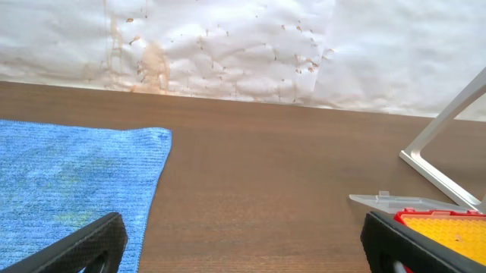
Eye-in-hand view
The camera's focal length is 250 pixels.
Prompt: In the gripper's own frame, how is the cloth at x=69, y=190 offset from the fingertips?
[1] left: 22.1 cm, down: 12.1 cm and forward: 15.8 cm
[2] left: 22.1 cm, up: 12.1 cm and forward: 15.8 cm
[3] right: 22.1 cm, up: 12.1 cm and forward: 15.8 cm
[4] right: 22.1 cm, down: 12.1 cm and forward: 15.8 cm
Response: [1] left: 22.1 cm, down: 12.1 cm and forward: 15.8 cm

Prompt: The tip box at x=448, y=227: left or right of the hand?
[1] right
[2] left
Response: [1] right

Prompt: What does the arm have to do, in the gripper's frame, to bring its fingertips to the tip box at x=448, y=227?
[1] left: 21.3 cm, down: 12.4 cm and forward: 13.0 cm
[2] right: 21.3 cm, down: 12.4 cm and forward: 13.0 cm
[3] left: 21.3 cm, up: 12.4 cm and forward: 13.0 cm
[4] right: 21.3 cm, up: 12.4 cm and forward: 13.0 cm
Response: [2] right: 21.3 cm, down: 12.4 cm and forward: 13.0 cm

